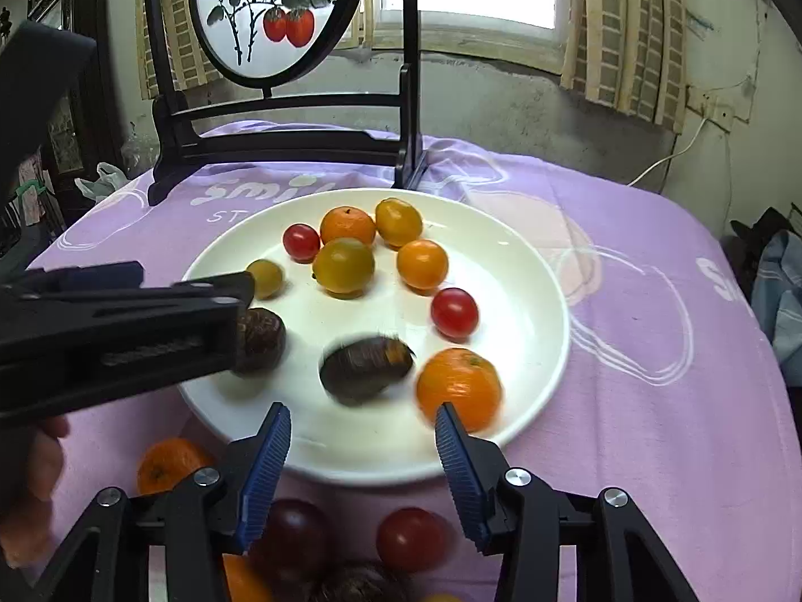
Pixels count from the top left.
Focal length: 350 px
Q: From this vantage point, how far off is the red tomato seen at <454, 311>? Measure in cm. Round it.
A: Approximately 20cm.
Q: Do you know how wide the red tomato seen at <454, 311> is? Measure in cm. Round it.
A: That'd be about 3cm.
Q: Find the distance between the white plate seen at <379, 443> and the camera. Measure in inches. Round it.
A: Close to 7in.
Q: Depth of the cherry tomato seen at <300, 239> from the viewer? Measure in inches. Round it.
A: Roughly 10in from the viewpoint.
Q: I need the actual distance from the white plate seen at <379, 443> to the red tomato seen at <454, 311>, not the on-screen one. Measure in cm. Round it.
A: The distance is about 9cm.
